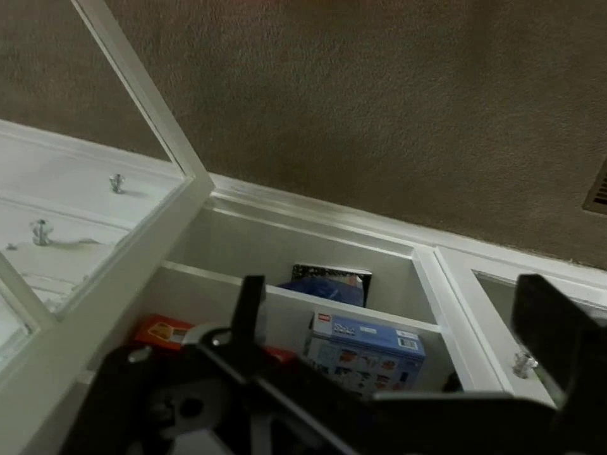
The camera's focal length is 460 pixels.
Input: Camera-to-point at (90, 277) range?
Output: 560mm.
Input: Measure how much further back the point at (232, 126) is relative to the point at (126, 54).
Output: 193mm.
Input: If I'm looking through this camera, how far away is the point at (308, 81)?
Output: 1066mm.
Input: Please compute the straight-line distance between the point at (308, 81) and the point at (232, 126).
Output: 211mm.
